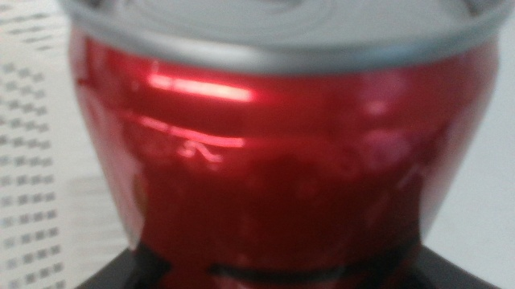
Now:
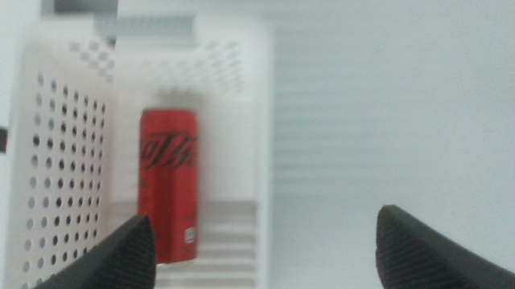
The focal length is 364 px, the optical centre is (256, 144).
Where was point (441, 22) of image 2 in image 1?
out of view
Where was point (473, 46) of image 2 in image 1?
out of view
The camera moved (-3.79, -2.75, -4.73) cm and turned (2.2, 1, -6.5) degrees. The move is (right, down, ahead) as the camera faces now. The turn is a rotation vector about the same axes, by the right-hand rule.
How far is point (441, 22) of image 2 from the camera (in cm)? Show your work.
Match in image 1: out of view, so can't triangulate
Depth ≈ 41.4 cm
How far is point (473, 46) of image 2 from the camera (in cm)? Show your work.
Match in image 1: out of view, so can't triangulate
Depth ≈ 40.7 cm
